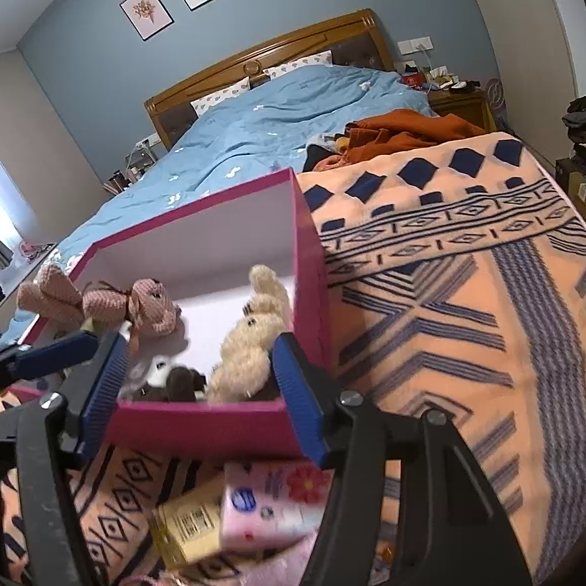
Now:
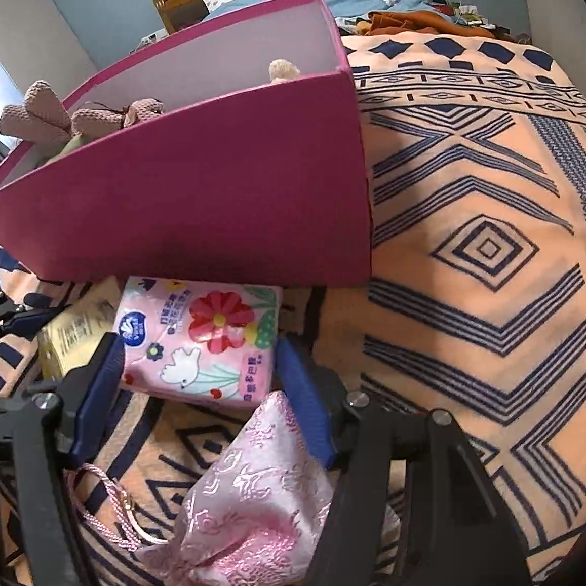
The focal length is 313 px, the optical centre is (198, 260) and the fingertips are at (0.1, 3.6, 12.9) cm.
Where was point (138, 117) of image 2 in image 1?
[140, 303]
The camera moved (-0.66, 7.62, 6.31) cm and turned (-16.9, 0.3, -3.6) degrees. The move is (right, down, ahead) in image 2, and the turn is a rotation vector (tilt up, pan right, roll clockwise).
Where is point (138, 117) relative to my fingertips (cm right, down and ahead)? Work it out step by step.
Same point in image 1: (140, 303)
Lens distortion: too large to triangulate
Estimated depth: about 26.2 cm
Right of the camera: about -5.6 cm
Down from the camera: about -13.2 cm
Offset = (right, down, depth) - fingertips = (-5.6, -13.2, 26.2) - (0.1, 3.6, 12.9) = (-5.7, -16.8, 13.3) cm
Between the fingers? no
